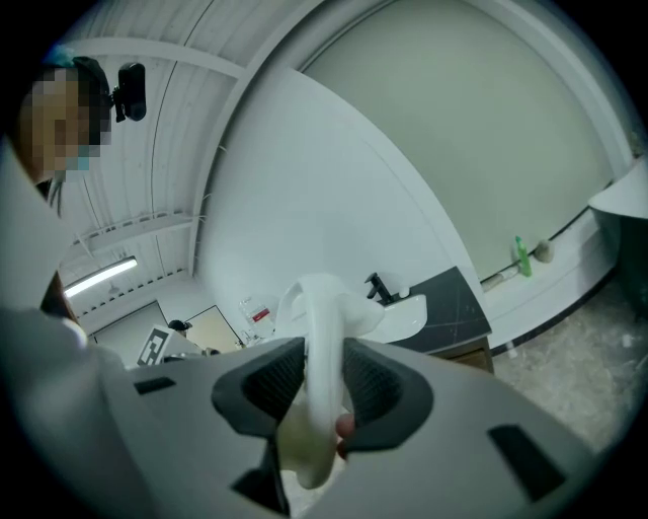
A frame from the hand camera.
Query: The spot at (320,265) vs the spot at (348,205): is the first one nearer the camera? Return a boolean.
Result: False
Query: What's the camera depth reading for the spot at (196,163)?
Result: ~116.3 centimeters
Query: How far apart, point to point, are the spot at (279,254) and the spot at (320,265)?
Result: ~38.0 centimeters
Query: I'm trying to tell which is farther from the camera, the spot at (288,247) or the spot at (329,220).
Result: The spot at (288,247)
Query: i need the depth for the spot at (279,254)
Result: ~119.0 centimeters
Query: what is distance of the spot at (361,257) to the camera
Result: ~85.4 centimeters
